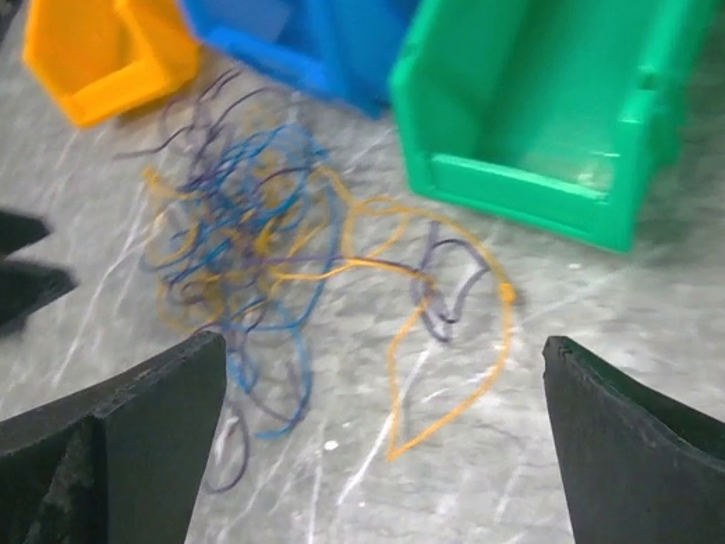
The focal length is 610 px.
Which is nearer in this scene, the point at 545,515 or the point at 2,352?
the point at 545,515

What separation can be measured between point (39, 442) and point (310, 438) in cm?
29.3

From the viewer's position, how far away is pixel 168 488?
115 millimetres

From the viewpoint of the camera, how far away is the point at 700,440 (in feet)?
0.255

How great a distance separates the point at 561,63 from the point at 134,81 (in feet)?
1.049

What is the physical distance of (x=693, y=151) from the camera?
0.278m

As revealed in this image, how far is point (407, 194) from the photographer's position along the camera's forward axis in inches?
14.24

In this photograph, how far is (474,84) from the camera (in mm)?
323

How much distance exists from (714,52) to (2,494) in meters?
0.327

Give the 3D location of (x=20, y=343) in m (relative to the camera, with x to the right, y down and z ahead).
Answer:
(-0.301, 0.063, 0.553)

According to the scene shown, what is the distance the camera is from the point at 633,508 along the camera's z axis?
0.087 metres

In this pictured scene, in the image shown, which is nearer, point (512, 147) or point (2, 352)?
point (512, 147)

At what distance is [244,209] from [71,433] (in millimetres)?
357

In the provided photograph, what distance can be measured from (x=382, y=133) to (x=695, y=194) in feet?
0.613

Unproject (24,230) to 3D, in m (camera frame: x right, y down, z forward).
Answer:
(-0.208, -0.025, 0.387)

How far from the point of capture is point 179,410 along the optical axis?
0.395 feet

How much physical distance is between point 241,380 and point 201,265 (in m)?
0.095

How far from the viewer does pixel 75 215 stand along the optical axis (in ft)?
1.790

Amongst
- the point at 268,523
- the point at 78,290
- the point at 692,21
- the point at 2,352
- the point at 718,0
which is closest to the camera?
the point at 692,21

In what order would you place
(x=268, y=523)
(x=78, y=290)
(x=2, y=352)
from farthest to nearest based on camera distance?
(x=2, y=352)
(x=78, y=290)
(x=268, y=523)

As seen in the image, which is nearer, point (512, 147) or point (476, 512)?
point (476, 512)

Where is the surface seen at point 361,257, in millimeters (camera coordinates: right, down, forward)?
(0, -9, 371)

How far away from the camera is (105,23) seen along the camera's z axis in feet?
1.806
